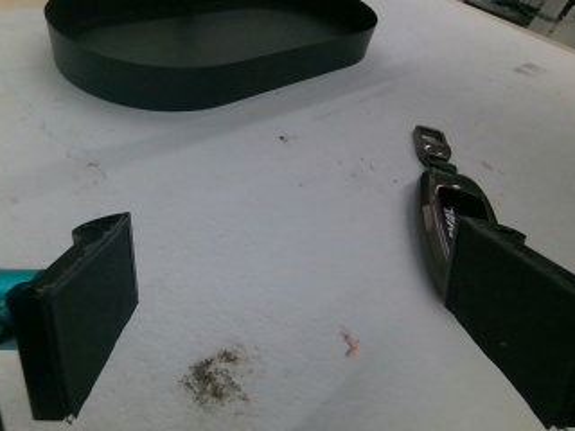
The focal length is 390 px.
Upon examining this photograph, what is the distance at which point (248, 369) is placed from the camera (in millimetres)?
143

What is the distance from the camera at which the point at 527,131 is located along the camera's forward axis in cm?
34.0

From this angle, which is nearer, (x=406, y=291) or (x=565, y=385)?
(x=565, y=385)

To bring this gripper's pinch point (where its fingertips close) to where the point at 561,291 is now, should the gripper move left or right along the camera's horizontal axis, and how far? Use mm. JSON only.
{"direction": "right", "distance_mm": 46}

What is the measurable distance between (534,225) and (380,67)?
7.86 inches

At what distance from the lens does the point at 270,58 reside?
26.9cm

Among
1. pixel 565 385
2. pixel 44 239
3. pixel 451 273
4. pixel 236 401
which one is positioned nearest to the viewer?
pixel 565 385

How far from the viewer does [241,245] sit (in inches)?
7.21

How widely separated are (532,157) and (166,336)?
299mm

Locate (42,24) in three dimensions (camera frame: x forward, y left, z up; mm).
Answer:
(289, 194, 151)

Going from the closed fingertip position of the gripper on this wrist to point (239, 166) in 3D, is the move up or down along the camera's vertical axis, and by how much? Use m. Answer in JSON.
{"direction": "up", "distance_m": 0.036}

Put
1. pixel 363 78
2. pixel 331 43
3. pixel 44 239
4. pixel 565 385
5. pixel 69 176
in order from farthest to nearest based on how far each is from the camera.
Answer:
1. pixel 363 78
2. pixel 331 43
3. pixel 69 176
4. pixel 44 239
5. pixel 565 385

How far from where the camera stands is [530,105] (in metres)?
0.385

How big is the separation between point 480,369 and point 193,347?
0.118 m

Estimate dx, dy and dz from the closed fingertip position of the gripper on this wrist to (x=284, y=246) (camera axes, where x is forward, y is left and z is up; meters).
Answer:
(0.075, 0.001, -0.008)

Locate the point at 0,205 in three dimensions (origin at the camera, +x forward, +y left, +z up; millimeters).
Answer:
(165, 130, 5)

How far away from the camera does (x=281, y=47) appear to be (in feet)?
1.147

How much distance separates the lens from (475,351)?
17.4 cm

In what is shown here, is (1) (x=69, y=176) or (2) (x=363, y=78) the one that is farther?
(2) (x=363, y=78)

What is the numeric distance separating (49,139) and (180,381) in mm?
153

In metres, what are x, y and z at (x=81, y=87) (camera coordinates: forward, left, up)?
(0.238, 0.132, 0.083)

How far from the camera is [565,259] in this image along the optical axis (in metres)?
0.232

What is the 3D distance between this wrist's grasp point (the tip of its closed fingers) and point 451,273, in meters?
0.044

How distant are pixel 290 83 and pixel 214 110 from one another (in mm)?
76

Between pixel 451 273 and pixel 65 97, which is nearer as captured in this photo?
pixel 451 273

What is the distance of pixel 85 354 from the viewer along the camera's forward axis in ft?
0.234

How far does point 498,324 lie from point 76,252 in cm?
8.8
